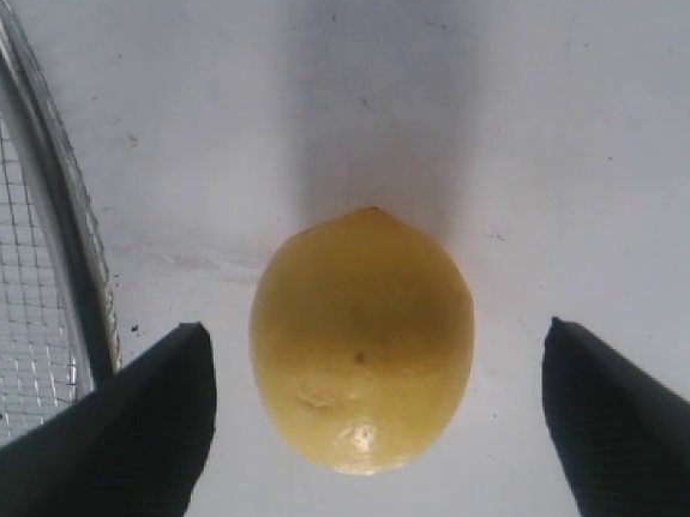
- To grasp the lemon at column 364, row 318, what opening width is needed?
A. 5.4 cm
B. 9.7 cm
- A
